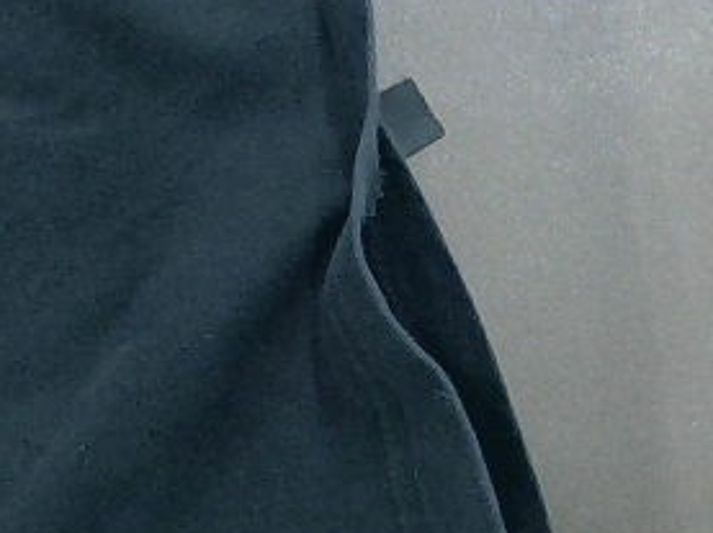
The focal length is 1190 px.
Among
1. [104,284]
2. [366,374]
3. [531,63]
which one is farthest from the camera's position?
[531,63]

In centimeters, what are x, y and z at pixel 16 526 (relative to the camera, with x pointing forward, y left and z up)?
(25.1, 7.4, -5.6)

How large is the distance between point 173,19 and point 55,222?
5.4cm

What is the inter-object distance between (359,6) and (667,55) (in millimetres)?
81

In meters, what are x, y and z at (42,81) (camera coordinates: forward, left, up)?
(0.275, 0.073, 0.043)

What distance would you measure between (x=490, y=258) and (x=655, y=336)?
4.0 cm

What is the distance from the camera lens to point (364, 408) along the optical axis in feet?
0.808

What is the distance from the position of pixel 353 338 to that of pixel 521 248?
56mm

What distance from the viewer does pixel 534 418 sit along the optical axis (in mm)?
269

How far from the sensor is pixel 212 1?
0.270 metres

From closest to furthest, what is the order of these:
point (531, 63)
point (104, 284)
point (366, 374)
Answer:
point (366, 374) < point (104, 284) < point (531, 63)

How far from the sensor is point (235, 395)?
0.255m

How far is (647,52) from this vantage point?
29.1cm

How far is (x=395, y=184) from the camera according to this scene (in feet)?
0.847

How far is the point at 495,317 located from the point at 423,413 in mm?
45

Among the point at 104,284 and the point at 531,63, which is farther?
the point at 531,63

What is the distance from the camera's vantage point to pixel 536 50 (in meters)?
0.292

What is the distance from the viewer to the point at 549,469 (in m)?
0.266

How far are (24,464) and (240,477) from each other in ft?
0.158

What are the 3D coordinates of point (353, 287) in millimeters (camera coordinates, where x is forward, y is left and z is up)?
(238, 1, -4)

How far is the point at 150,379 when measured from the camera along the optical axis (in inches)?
10.10

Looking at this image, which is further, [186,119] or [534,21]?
[534,21]
